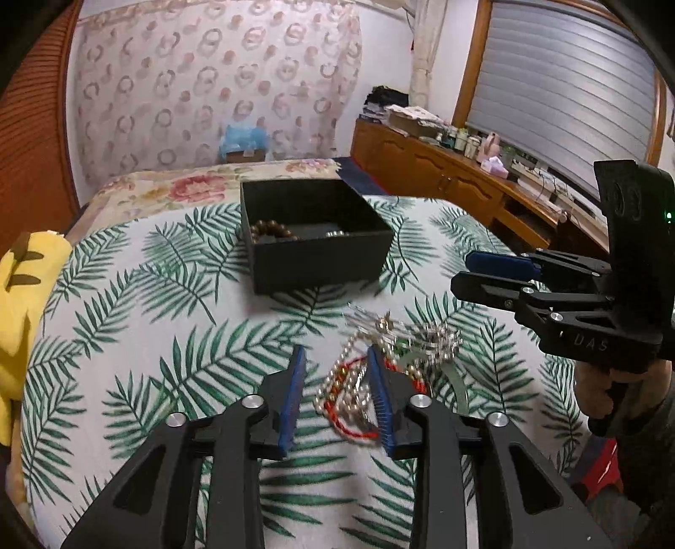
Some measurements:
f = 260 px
Quick one: depth of point x=317, y=85 (meters)? -> About 1.61 m.
how much further back is point x=136, y=150 compared to point x=493, y=379
Give it in meters. -> Roughly 1.11 m.
depth of point x=228, y=294
Give it in meters. -> Estimated at 0.22 m.
